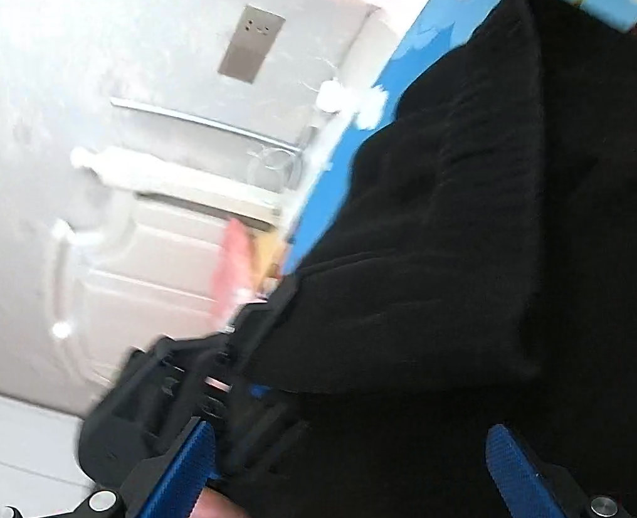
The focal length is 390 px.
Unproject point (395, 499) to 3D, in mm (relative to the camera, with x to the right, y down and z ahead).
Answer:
(41, 129, 176)

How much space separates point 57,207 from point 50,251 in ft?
0.49

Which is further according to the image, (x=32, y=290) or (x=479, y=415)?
(x=32, y=290)

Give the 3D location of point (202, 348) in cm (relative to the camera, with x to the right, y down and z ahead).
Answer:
(-5.7, 4.2, 17.7)

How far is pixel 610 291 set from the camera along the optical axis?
0.347ft

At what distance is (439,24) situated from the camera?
1.076ft

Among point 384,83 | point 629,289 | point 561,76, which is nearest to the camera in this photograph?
point 629,289

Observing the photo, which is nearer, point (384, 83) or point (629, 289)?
point (629, 289)

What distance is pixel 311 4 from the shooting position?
0.70 meters

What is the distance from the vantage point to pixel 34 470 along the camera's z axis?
161.0 centimetres

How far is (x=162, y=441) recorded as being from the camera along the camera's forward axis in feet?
0.55

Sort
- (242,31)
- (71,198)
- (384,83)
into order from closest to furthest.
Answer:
(384,83) < (242,31) < (71,198)

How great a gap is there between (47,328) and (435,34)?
1.78m

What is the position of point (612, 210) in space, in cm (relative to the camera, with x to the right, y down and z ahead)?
(10.5, -2.2, 11.0)

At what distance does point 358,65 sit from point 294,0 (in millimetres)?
232

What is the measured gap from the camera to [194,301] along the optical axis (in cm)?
125.9

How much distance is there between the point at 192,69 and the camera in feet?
2.59

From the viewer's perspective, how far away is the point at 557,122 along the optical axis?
0.458ft

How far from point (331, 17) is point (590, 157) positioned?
0.78 metres

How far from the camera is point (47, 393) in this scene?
180.6cm

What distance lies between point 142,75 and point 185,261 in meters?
0.57

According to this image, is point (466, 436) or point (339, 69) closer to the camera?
point (466, 436)

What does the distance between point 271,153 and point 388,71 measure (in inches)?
22.92
